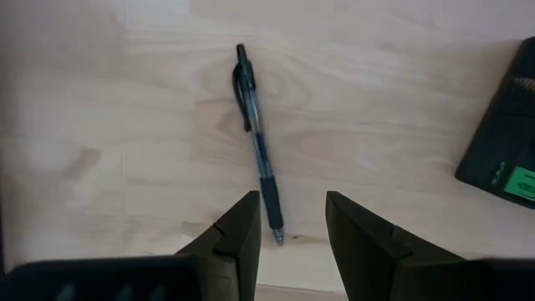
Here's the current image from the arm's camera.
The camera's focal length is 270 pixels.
distance, fingertips to the dark pen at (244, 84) (centimeters): 9.4
sideways move to the green tag (centimeters): 16.3 to the right
fingers to the green tag forward along the approach axis (centimeters): 7.1
